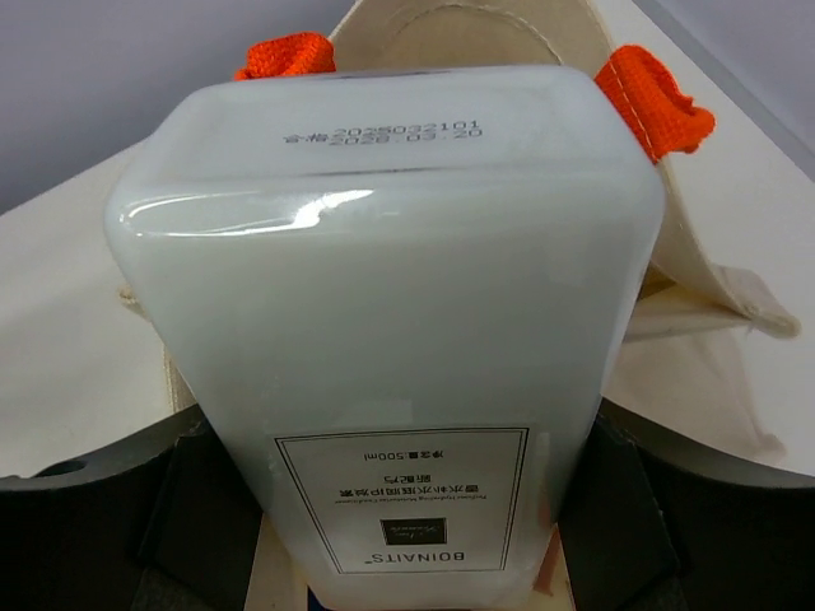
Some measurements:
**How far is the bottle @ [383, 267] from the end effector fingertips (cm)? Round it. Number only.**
9

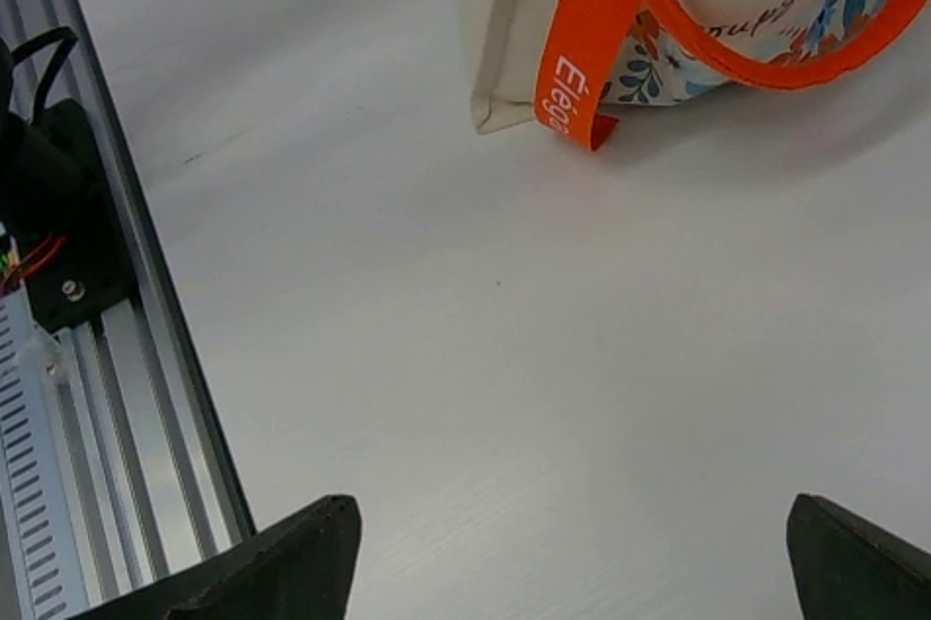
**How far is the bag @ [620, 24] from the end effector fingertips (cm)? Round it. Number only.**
28

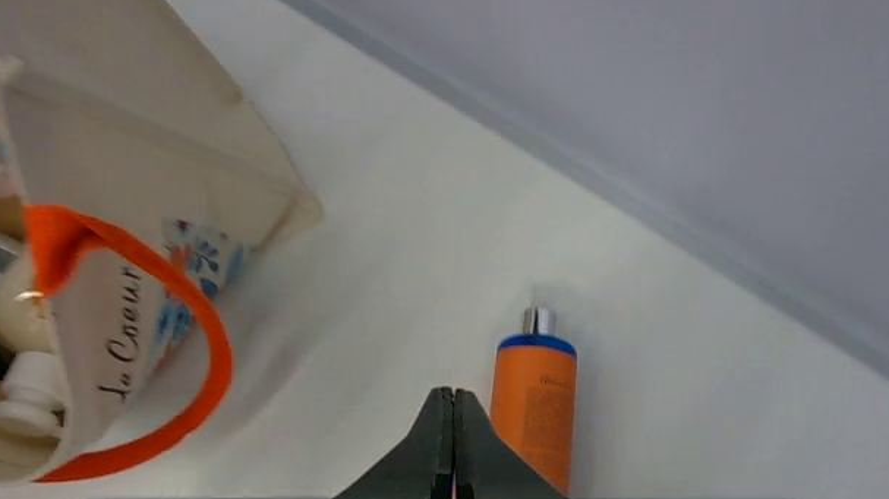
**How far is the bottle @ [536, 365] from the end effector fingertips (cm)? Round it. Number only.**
23

